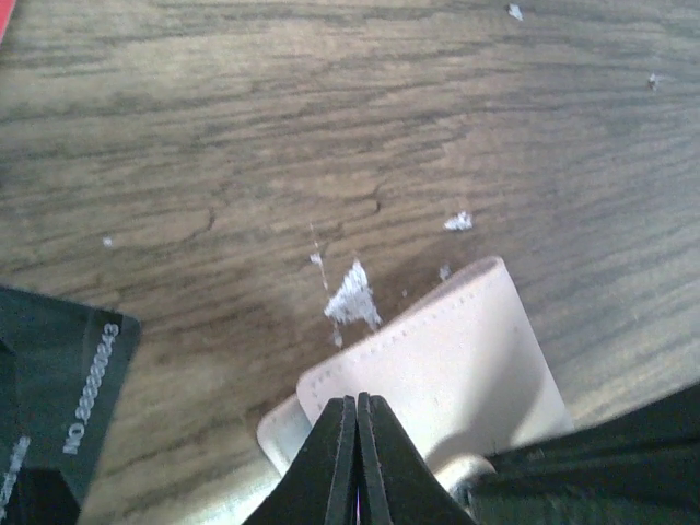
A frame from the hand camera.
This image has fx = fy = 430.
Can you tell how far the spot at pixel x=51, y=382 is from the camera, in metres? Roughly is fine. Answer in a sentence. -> It's about 0.09 metres away.
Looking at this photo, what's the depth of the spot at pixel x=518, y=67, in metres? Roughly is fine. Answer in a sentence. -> The depth is 0.14 metres.
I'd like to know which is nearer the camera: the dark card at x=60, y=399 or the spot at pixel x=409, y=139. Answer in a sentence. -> That's the dark card at x=60, y=399.
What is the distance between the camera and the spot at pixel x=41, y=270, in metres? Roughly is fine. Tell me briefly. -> Looks like 0.09 metres.
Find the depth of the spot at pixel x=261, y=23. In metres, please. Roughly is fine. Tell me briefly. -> Around 0.11 metres.
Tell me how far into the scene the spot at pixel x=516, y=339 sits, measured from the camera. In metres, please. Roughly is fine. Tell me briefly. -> About 0.12 metres from the camera.
